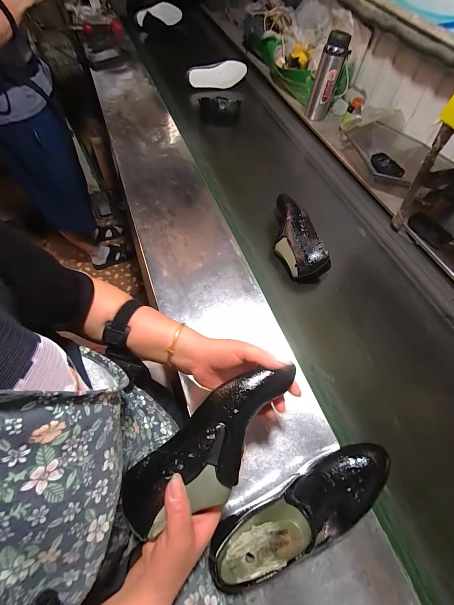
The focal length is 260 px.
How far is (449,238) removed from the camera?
2.220ft

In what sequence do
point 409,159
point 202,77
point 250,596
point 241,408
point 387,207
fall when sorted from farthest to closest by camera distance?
point 202,77
point 409,159
point 387,207
point 250,596
point 241,408

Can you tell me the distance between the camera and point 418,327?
0.601m

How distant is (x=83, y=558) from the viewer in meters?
0.210

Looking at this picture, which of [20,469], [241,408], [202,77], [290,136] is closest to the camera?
[20,469]

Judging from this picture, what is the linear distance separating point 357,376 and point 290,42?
133.0 centimetres

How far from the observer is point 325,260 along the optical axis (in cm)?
60.0

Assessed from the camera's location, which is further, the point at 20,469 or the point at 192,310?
the point at 192,310

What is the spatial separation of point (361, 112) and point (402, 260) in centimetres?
53.0

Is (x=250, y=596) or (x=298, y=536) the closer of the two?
(x=298, y=536)

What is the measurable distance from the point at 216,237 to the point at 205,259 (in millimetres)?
65

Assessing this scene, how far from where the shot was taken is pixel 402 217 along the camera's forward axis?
0.716 metres

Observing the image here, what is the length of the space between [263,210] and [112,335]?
56.8 cm

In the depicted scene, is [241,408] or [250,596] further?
[250,596]

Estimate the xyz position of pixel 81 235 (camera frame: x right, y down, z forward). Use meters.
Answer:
(-0.804, -0.370, 1.435)

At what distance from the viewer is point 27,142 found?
0.868 m

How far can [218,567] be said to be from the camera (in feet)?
1.000

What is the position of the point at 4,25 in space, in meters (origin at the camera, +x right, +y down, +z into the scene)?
(-0.550, -0.687, 0.644)

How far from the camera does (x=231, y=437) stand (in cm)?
29.7

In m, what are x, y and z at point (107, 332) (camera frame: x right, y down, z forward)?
(-0.163, 0.041, 0.356)

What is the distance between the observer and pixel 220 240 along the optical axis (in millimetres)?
637

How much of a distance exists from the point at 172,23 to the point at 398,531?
2239mm

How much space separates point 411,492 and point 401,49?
122.1 cm
